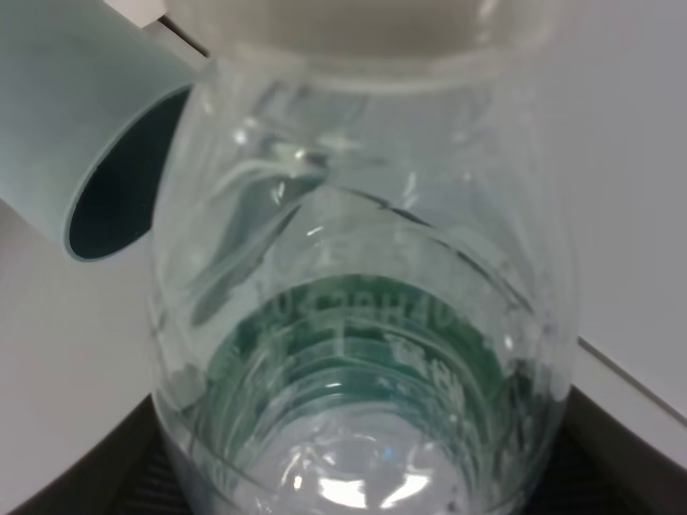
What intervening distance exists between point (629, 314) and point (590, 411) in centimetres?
27.4

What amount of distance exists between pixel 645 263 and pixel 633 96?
0.285 ft

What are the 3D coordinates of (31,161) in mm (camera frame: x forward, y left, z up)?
(209, 99, 31)

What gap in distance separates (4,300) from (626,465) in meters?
0.376

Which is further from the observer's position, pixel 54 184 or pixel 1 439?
pixel 1 439

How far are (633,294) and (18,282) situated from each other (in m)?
0.343

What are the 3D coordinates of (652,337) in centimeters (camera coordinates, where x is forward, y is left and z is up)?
(35.7, -16.6, -4.3)

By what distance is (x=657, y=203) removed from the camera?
13.18 inches

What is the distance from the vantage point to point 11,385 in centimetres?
40.3

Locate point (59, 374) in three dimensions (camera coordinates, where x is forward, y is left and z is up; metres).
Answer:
(0.394, 0.171, -0.070)

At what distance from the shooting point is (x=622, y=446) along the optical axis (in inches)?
3.77

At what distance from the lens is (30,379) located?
0.399 m

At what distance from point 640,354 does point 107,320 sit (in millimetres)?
299

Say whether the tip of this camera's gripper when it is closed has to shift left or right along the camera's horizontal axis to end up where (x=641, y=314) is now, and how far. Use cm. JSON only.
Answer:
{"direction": "right", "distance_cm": 15.7}

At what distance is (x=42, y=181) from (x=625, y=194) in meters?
0.272

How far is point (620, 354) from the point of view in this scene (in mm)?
365

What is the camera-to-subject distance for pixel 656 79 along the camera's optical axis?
1.047 feet

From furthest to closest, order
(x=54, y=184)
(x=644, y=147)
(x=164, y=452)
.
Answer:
(x=644, y=147), (x=54, y=184), (x=164, y=452)

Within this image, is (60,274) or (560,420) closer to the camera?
(560,420)

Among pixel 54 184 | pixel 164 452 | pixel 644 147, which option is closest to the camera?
pixel 164 452

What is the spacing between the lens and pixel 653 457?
89mm

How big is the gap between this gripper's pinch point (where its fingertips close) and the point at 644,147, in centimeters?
26.9

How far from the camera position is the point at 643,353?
1.187ft

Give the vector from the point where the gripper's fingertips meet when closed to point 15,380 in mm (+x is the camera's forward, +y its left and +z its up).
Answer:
(281, 203, -44)

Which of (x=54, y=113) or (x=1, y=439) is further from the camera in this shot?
(x=1, y=439)

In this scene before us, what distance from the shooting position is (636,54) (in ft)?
1.040

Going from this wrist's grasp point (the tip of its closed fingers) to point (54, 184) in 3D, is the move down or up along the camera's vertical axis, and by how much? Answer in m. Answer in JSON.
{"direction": "up", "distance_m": 0.053}
